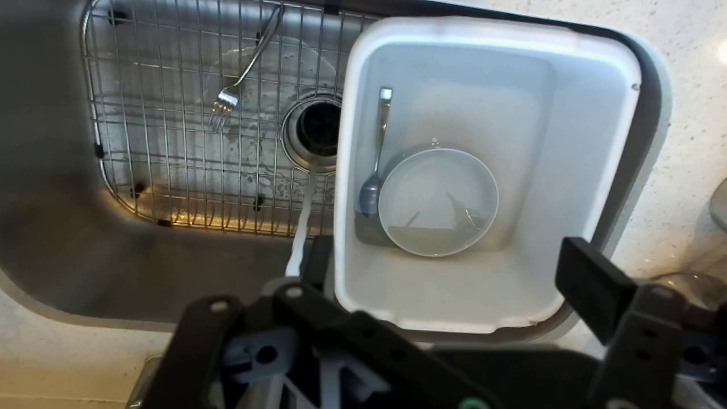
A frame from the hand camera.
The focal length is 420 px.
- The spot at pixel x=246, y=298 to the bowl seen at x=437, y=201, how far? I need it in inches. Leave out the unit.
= 12.2
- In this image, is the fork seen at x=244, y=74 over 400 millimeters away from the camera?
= Yes
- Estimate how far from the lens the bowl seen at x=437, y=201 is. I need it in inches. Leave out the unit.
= 24.8
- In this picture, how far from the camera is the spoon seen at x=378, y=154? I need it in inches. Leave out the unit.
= 24.5
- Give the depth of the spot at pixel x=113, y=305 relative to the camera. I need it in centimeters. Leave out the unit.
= 52.9
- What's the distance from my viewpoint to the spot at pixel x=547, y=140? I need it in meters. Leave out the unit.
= 0.592
